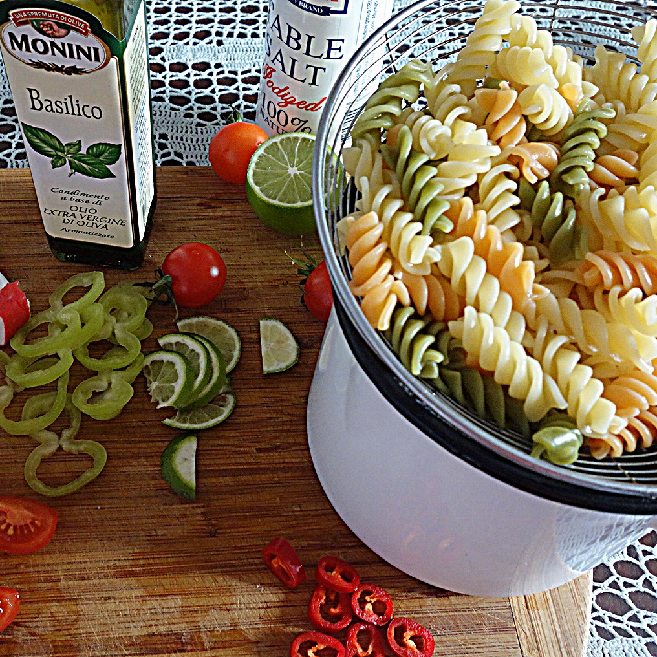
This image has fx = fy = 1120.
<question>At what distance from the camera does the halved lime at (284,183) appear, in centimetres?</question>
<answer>Seen from the camera, the halved lime at (284,183) lies at a depth of 48.2 cm.</answer>
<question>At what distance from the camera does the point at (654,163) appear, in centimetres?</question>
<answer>Seen from the camera, the point at (654,163) lies at a depth of 34.8 cm.</answer>
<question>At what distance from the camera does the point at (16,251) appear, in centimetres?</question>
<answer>Seen from the camera, the point at (16,251) lies at a depth of 48.6 cm.</answer>
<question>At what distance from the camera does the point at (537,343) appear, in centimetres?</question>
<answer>Seen from the camera, the point at (537,343) lies at a depth of 33.5 cm.</answer>
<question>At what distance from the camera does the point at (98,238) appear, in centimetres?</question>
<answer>Seen from the camera, the point at (98,238) lies at a depth of 47.2 cm.</answer>
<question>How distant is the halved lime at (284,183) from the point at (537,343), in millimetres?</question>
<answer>The real-world distance between the point at (537,343) and the halved lime at (284,183) is approximately 177 mm.</answer>
